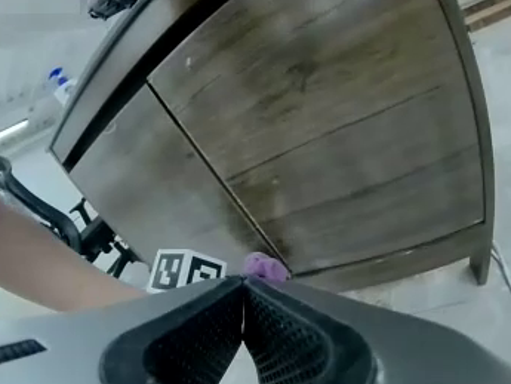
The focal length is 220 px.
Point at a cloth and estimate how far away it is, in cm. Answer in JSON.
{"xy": [264, 267], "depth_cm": 37.3}
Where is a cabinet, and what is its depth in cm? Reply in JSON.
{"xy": [345, 101], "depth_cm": 24.1}
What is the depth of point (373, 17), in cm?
18.7
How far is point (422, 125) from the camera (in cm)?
22.3
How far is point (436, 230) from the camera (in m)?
0.277
